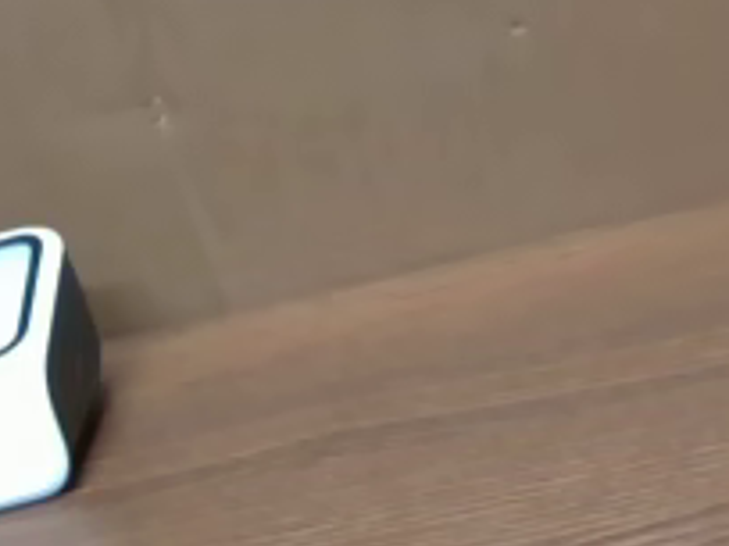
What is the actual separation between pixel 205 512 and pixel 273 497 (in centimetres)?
3.0

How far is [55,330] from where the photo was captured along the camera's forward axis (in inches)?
21.23

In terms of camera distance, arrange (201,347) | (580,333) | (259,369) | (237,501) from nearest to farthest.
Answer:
(237,501), (580,333), (259,369), (201,347)

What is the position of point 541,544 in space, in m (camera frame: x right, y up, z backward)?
(0.062, -0.095, -0.403)

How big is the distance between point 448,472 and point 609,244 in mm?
200

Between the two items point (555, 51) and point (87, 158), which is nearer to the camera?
point (555, 51)

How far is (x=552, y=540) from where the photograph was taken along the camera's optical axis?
40.3 cm

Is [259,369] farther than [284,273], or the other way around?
[284,273]

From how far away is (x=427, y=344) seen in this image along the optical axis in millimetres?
561

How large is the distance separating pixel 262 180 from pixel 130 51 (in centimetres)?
9.6

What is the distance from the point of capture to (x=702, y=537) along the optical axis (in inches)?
15.07

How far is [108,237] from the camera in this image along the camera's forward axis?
0.657 m

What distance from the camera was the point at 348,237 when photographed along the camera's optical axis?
2.114 feet

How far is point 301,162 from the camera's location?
629 millimetres

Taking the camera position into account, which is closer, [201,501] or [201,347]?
[201,501]

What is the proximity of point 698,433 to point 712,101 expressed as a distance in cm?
22.7

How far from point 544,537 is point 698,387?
0.337 feet

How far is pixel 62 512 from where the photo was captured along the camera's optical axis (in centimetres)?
51.7

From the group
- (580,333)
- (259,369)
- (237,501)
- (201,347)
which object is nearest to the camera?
(237,501)

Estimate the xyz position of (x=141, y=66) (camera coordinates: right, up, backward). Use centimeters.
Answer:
(-11.6, 10.8, -61.5)

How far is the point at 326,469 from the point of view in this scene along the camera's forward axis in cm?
48.6

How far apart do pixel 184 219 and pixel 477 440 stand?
0.248 metres

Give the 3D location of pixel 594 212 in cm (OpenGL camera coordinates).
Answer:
(12.6, 3.3, -62.6)
